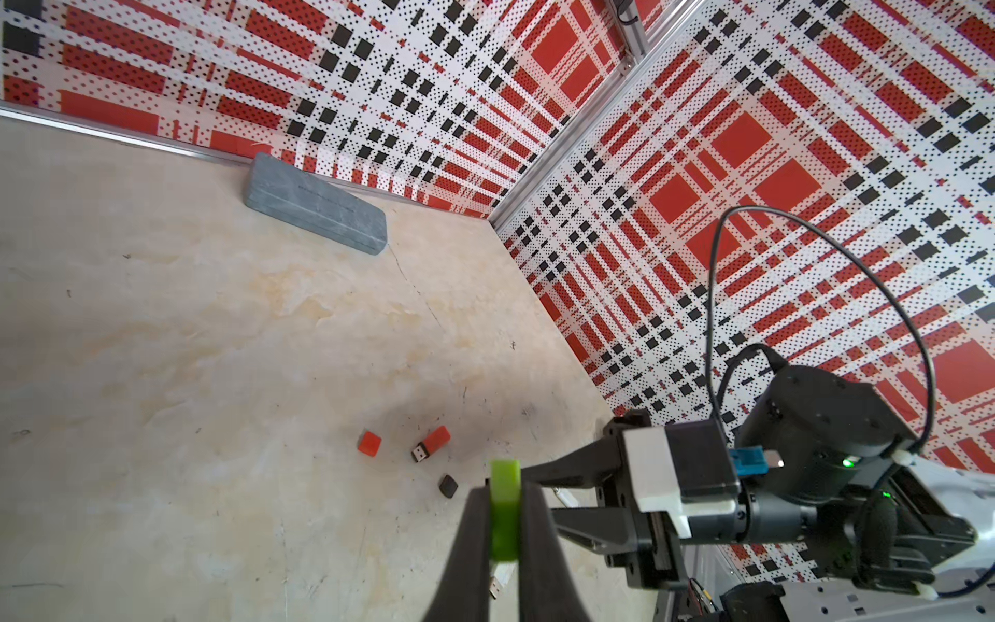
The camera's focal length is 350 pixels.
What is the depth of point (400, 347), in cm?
43.0
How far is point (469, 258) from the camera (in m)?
0.681
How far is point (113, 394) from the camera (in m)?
0.233
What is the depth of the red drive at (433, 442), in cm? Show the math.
Physical size ≈ 4.6 cm
Edge pixels: (414, 458), (447, 431)
Size in the image = sqrt((447 - 414)^2 + (458 - 431)^2) = 43 px
Distance = focal length * physical size / size in the image = 350 * 4.6 / 43 = 37.4 cm
